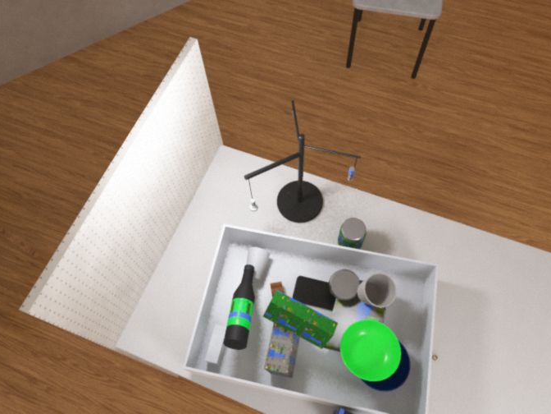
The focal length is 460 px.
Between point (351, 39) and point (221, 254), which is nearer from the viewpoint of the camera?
point (221, 254)

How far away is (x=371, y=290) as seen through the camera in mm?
1269

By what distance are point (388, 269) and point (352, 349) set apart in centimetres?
27.3

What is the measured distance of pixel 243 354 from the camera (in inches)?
50.40

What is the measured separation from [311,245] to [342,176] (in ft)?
3.879

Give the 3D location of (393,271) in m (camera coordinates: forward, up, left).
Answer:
(1.357, -0.188, -0.344)

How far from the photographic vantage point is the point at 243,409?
6.453ft

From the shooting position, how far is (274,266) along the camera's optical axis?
1.386m

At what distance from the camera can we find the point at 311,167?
246.0 centimetres

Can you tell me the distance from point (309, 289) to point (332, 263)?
10.9cm

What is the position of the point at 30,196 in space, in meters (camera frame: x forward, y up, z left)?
(2.444, 0.054, 1.295)

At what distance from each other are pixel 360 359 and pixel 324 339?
107 millimetres

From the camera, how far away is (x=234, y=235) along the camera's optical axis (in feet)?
4.500

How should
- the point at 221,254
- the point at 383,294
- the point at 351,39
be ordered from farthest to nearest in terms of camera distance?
the point at 351,39 > the point at 221,254 > the point at 383,294

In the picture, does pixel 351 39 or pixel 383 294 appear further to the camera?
pixel 351 39

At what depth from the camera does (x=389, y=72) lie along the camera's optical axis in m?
2.715

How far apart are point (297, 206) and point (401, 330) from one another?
47.4 cm

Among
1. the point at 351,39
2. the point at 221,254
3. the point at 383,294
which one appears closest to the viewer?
the point at 383,294

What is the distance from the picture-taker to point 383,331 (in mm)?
1199

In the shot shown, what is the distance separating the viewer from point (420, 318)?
1.306 metres

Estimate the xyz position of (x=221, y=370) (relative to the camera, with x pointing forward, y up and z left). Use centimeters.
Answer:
(126.4, -44.5, 14.6)

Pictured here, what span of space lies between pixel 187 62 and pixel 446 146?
1749 millimetres
